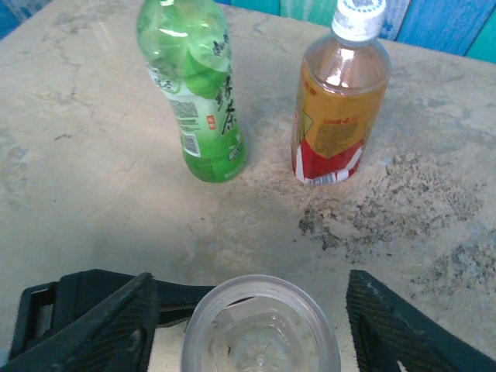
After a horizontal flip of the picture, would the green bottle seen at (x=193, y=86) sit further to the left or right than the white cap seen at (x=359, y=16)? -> Right
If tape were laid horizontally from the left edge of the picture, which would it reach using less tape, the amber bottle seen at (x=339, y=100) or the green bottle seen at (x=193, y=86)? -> The green bottle
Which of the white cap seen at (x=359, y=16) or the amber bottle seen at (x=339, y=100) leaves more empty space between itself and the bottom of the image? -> The white cap
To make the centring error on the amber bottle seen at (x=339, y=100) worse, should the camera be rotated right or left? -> Left
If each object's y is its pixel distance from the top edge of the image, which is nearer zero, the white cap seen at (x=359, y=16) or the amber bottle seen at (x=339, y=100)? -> The white cap
